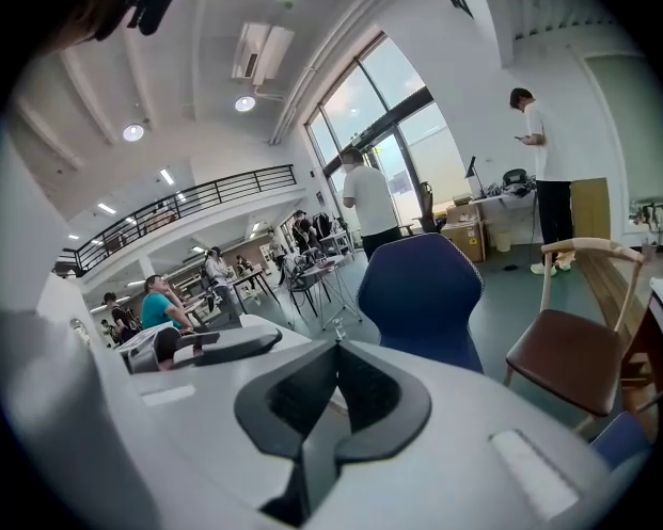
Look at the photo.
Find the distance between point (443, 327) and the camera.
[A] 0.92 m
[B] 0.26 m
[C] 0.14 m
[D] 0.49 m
[D]
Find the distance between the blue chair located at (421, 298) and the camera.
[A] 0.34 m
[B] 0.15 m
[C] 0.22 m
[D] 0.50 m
[D]
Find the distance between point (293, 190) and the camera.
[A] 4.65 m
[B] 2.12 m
[A]
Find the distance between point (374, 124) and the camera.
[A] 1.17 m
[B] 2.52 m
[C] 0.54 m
[B]
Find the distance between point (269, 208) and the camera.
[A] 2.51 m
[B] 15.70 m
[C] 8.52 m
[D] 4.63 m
[D]
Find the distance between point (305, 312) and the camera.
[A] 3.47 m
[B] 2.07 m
[B]
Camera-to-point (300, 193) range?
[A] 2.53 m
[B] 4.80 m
[B]
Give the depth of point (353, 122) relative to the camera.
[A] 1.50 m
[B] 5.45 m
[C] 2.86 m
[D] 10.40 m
[C]
